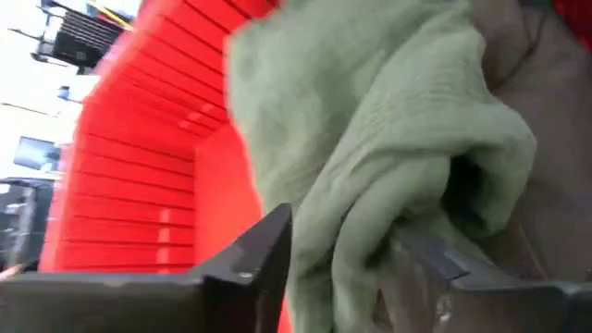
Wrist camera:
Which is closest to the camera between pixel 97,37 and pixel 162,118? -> pixel 162,118
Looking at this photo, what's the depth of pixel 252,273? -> 6.0 centimeters
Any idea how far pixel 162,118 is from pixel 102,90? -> 9.4 centimeters
